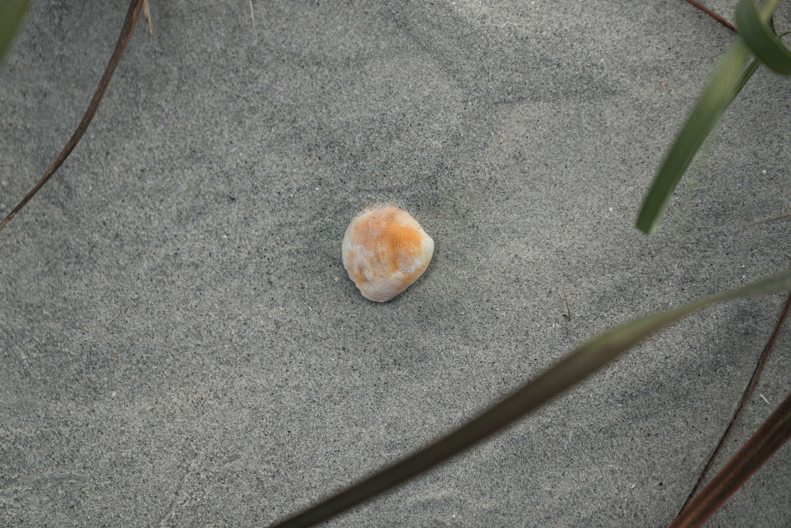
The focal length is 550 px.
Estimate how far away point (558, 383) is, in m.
0.17
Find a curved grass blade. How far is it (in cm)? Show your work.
Location: (694, 133)
Opposite edges: (640, 229), (743, 41)
Size in pixels = √((743 − 640)² + (229 − 41)²) = 214 px
Actual size ≈ 7.5 cm
Distance = focal length × actual size ÷ size in pixels = 550 × 7.5 ÷ 214 = 19.3 cm
